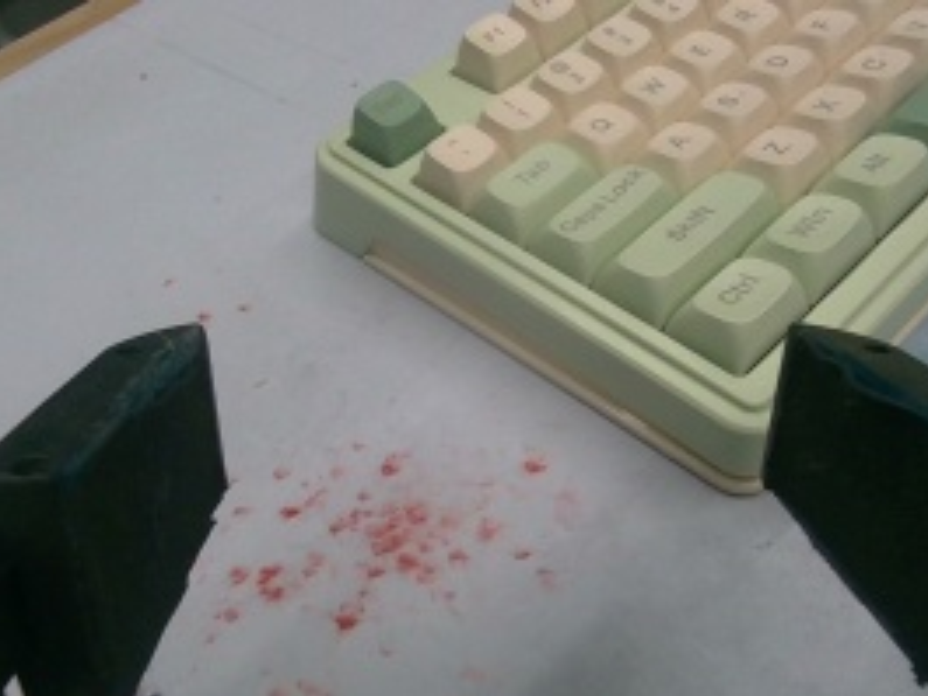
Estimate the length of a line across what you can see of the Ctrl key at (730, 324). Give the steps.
Real span: about 2.3 cm
Endpoints: (700, 354), (785, 270)
Span in pixels = sqrt((785 - 700)^2 + (354 - 270)^2) = 120 px
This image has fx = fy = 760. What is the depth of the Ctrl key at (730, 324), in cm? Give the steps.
Depth = focal length * real span / span in pixels = 760 * 2.3 / 120 = 14.6 cm
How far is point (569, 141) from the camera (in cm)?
18.2
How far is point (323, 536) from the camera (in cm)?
16.4
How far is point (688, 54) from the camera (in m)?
0.19
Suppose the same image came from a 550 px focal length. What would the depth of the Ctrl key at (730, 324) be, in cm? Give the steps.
Depth = focal length * real span / span in pixels = 550 * 2.3 / 120 = 10.5 cm
